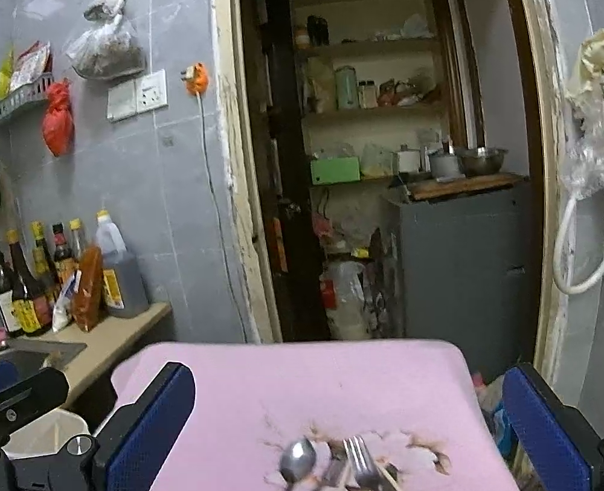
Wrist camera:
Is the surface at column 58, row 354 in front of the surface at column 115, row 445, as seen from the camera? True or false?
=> false
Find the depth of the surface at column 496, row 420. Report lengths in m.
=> Its depth is about 0.978 m.
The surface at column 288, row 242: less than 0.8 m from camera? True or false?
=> false
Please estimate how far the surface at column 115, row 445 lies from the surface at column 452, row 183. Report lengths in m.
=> Just about 1.215 m.
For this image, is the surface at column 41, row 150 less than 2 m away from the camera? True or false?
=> true
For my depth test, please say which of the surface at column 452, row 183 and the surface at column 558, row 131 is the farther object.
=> The surface at column 452, row 183 sits farther back.
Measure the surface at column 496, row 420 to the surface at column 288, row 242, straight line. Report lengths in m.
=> Estimated: 1.093 m.
